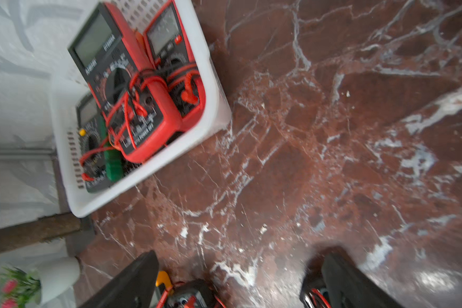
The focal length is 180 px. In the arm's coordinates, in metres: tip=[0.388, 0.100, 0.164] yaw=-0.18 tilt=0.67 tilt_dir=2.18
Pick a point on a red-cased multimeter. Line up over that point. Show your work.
Red-cased multimeter: at (142, 116)
Going straight down, the gripper lands at: (298, 199)
Offset right in the image ≈ -0.151 m
Offset up in the image ≈ 0.094 m
Image right, in the arm's axes = (cos(yaw), sin(yaw)) = (cos(-0.18), sin(-0.18)) = (0.984, -0.179)
Image up, in the arm's axes = (-sin(yaw), cos(yaw)) = (0.179, 0.984)
Move = offset right × image right + offset up × image up = -0.151 × (0.984, -0.179) + 0.094 × (0.179, 0.984) = (-0.132, 0.120) m
Target = tip + move = (0.388, 0.100) + (-0.132, 0.120) = (0.256, 0.220) m
Length of the move = √((-0.132)² + 0.120²) = 0.178 m
Lined up already (within 0.02 m)? 0.178 ≥ 0.02, so no
